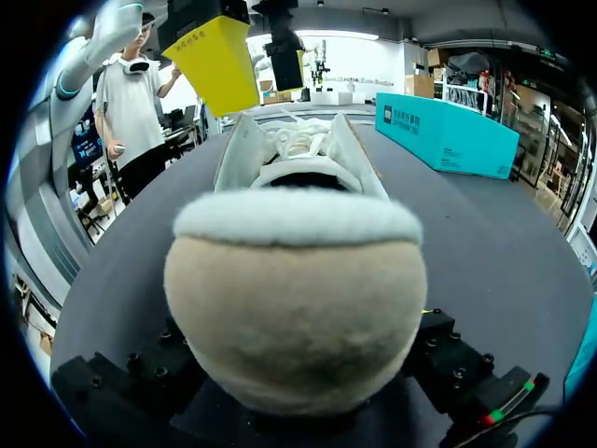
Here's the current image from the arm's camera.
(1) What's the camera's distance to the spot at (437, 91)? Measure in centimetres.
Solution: 270.4 centimetres
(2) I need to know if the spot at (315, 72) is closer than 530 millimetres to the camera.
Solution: No
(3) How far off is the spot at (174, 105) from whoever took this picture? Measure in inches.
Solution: 99.6 inches
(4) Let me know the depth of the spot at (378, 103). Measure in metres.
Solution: 0.513 metres
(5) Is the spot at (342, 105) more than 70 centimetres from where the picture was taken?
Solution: Yes
